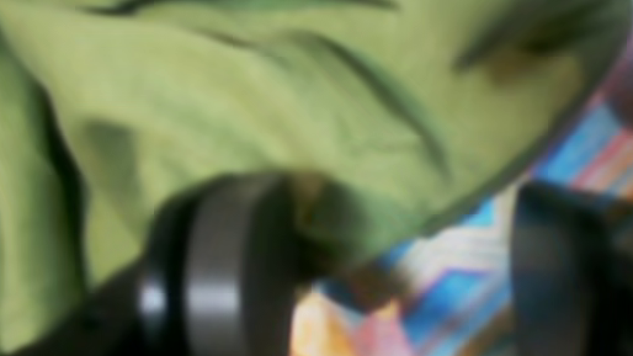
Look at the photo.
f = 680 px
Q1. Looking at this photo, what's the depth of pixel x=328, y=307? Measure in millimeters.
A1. 137 millimeters

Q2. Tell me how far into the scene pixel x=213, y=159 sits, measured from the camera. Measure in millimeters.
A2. 135 millimeters

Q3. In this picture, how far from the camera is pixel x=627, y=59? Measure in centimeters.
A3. 9.5 centimeters

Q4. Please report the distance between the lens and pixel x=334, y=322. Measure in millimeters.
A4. 136 millimeters

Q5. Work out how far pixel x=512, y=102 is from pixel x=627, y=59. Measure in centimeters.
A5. 1.7 centimeters

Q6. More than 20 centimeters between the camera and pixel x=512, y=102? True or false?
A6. false

